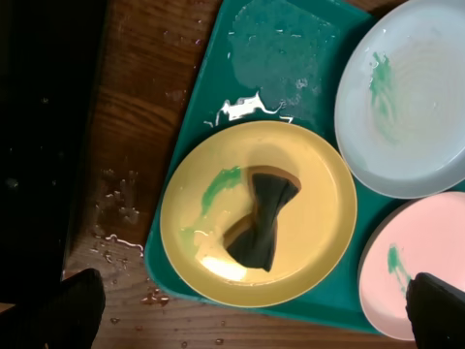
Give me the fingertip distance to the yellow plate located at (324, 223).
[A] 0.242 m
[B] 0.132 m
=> A
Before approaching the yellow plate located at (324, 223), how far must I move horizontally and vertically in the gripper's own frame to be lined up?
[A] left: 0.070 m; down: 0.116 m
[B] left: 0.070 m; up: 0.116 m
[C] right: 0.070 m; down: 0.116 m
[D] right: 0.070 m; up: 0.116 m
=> C
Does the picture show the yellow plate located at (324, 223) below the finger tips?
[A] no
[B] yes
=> A
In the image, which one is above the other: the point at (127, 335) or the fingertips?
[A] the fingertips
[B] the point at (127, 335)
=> A
